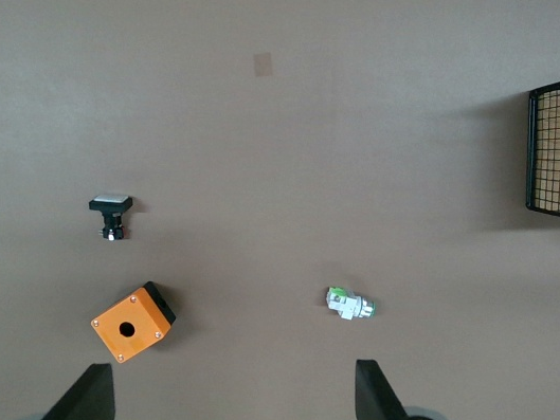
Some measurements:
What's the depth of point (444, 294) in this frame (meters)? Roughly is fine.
Maybe 0.58 meters.
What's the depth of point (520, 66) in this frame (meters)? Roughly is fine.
Maybe 0.54 meters.
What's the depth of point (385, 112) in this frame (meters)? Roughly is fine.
Maybe 0.55 meters.
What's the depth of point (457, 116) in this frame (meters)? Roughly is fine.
Maybe 0.55 meters.
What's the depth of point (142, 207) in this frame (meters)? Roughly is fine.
Maybe 0.57 meters.
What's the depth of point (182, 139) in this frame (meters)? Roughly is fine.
Maybe 0.56 meters.
